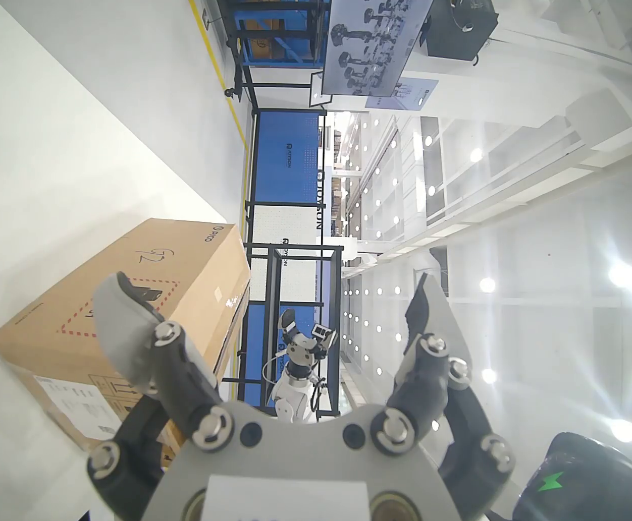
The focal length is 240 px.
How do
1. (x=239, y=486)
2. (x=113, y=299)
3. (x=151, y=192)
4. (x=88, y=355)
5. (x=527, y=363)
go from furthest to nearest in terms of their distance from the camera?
(x=527, y=363)
(x=151, y=192)
(x=88, y=355)
(x=113, y=299)
(x=239, y=486)

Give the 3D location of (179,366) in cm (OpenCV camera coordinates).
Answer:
(-4.2, 3.3, 7.1)

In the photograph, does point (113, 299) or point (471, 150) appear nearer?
point (113, 299)

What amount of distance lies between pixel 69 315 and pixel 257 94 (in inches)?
154.99

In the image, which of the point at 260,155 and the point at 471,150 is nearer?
the point at 260,155

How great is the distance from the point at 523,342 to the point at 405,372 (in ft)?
19.804

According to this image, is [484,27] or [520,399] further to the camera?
[520,399]

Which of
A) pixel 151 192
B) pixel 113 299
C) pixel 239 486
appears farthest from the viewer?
pixel 151 192

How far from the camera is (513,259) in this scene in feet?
15.748

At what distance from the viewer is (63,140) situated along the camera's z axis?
9.93 inches

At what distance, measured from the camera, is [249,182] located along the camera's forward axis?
11.162ft

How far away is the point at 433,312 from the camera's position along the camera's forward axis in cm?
10.2

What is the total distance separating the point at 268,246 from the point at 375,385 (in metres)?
7.100

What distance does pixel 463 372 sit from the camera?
0.081 m

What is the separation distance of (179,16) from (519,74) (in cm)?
384.6

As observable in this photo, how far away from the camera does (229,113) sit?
259.5 centimetres

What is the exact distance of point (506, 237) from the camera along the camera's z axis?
16.382ft

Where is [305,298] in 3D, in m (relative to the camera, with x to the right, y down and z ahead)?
(-0.144, 0.523, 3.338)

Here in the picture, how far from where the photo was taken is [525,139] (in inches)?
163.78

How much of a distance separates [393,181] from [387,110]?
3.323m

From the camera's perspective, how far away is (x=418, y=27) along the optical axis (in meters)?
1.974

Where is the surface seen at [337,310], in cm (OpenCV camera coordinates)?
(10.5, 24.7, 120.1)

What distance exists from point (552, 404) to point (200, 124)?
648.1cm
